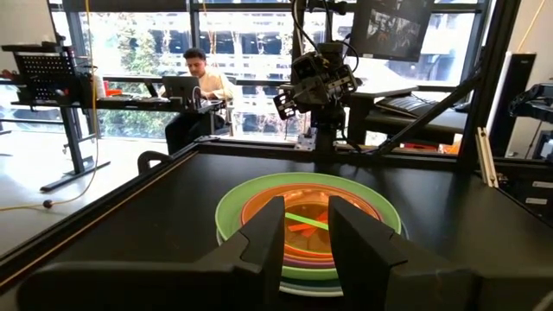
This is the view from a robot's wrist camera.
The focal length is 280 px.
Between the point at (391, 168) and the point at (143, 17), the one closer to the camera is the point at (391, 168).
The distance between the lens and the point at (16, 130) is 343.8 cm.
The distance from the camera to the point at (24, 122) is 323.1 cm.
The z-distance from the camera to the point at (380, 228) is 7.7 cm.
In camera coordinates, the point at (265, 228) has a depth of 7.6 cm.
The camera sees the point at (343, 282) at a depth of 8.7 cm.
The distance separating the point at (143, 17) and the point at (380, 228) is roughly 367.2 cm.
